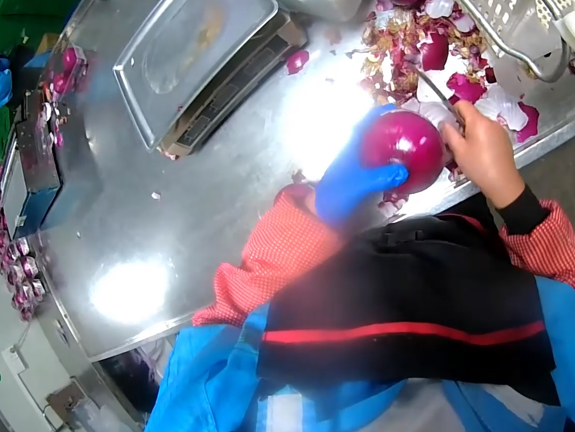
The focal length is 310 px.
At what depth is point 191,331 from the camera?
0.296m

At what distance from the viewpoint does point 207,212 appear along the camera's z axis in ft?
2.110

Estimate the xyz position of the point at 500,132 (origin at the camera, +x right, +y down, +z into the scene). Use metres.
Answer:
(0.238, -0.094, 0.283)

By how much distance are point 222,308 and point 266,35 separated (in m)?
0.387

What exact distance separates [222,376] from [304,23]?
20.59 inches

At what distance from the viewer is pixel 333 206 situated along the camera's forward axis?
0.310 m

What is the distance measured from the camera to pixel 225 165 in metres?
0.595

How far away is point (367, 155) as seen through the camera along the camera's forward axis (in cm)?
29.3

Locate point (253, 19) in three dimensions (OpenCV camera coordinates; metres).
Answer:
(-0.063, -0.289, 0.396)

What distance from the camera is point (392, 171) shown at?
0.275m

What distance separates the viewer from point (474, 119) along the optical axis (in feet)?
0.955

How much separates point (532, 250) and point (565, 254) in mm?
39

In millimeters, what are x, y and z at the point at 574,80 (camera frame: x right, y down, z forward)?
(450, -217, 300)

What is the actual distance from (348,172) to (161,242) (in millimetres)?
581

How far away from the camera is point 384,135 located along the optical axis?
0.939 feet

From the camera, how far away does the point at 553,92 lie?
1.071 ft
